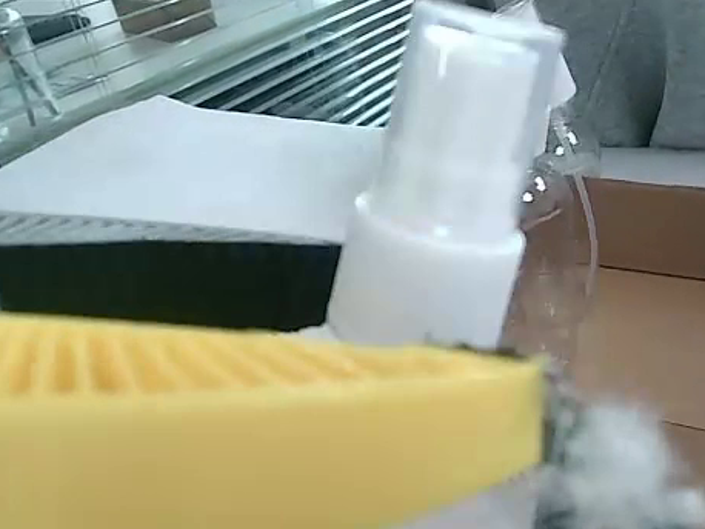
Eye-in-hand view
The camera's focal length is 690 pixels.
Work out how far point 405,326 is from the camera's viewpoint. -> 9 centimetres
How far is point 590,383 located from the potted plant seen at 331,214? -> can't see any potted plant
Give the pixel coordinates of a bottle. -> 450,151
